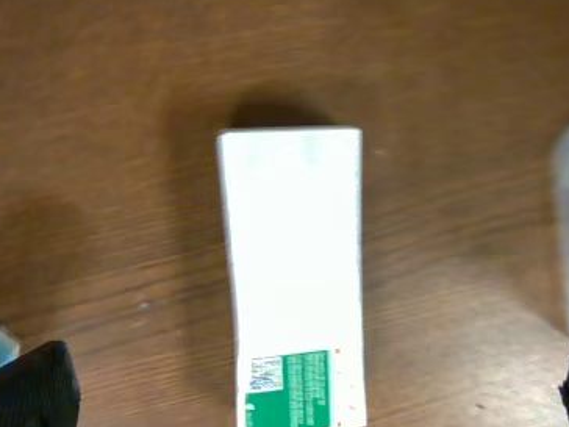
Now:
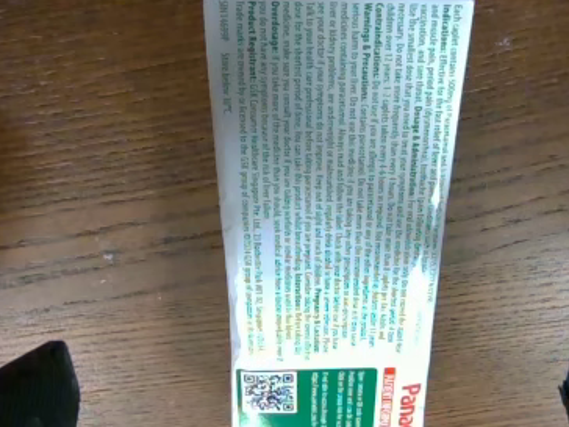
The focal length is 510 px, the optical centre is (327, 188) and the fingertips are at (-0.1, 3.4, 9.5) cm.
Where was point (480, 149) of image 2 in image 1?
[377, 213]
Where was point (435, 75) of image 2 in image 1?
[346, 176]
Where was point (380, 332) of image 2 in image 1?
[329, 325]
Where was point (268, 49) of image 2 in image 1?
[255, 165]
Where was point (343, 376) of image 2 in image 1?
[310, 357]
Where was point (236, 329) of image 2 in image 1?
[238, 331]
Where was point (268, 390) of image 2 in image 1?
[263, 373]
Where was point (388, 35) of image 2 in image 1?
[318, 154]
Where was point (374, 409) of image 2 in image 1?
[330, 381]
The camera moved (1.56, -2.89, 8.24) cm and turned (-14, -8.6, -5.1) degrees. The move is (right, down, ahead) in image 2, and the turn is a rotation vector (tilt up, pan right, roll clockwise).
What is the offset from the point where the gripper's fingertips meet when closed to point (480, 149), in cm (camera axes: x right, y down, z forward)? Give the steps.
Match in image 1: (377, 213)
Lens distortion: small
Without the rotation = (377, 213) rotated by (14, 8.6, 5.1) degrees = (461, 94)
Disparity in y = 94 - 149 = -55 px
Pixels from centre = 94 - 188 = -94 px
Depth = (focal length · move down - pixels from centre · move ahead) / disparity = (510 · (-2.89) - (-94) · 8.24) / (-55) = (-1473.9 - (-774.56)) / (-55) = -699.34 / (-55) = 12.7 cm
Right of the camera = (x - centre x) · depth / focal length = (480 - 327) · 12.7 / 510 = 3.8 cm
Down from the camera = (y - centre y) · depth / focal length = (149 - 188) · 12.7 / 510 = -1.0 cm
Offset = (right, down, depth) - fingertips = (3.8, -1.0, 12.7) - (-0.1, 3.4, 9.5) = (3.9, -4.4, 3.2) cm
If I closed now, would that point be between the fingertips? no
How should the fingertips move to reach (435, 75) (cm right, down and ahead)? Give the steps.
Match in image 1: (346, 176)
Lens distortion: small, but the point shifts too little to triangulate reliably
Depth ≈ 10.0 cm
Right of the camera = (x - centre x) · depth / focal length = (435 - 327) · 10.0 / 510 = 2.1 cm
Down from the camera = (y - centre y) · depth / focal length = (75 - 188) · 10.0 / 510 = -2.2 cm
Offset = (right, down, depth) - fingertips = (2.1, -2.2, 10.0) - (-0.1, 3.4, 9.5) = (2.2, -5.6, 0.5) cm
If I closed now, would that point be between the fingertips? no
